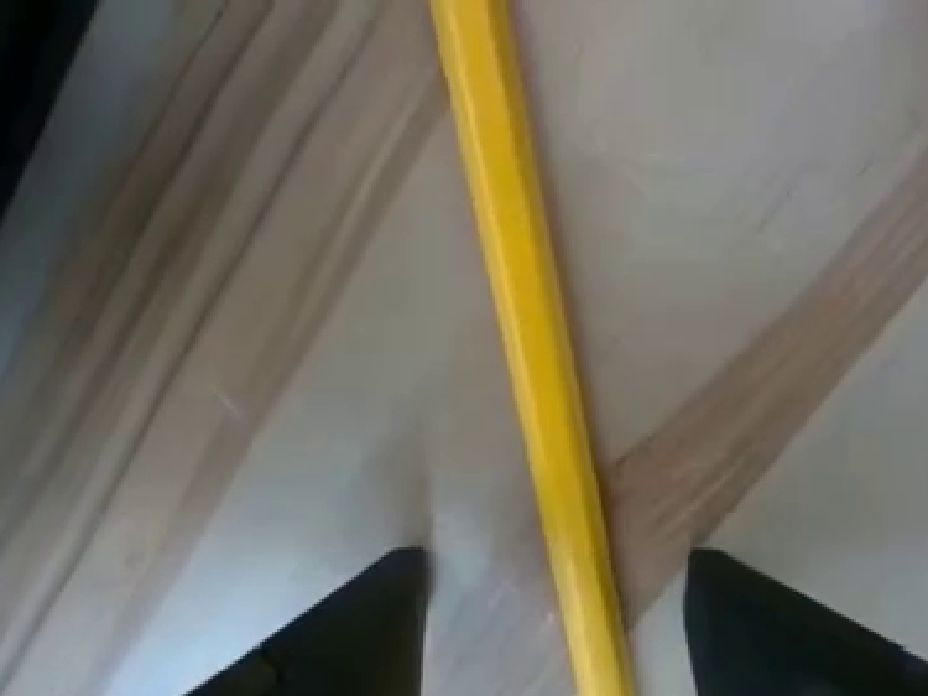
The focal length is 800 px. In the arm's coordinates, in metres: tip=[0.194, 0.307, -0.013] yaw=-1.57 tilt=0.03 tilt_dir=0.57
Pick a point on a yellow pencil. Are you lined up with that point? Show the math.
Yellow pencil: at (540, 432)
Spot straight below the gripper: (569, 590)
Offset right in the image ≈ -0.004 m
Offset up in the image ≈ 0.024 m
Image right, in the arm's axes = (cos(yaw), sin(yaw)) = (cos(-1.57), sin(-1.57)) = (0.001, -1.000)
Image up, in the arm's axes = (-sin(yaw), cos(yaw)) = (1.000, 0.001)
Move = offset right * image right + offset up * image up = -0.004 * (0.001, -1.000) + 0.024 * (1.000, 0.001) = (0.024, 0.004) m
Goal = tip + move = (0.194, 0.307) + (0.024, 0.004) = (0.218, 0.311) m
Distance to move = sqrt(0.024^2 + 0.004^2) = 0.024 m
Lined up (within 0.02 m)? 0.024 >= 0.02, so no
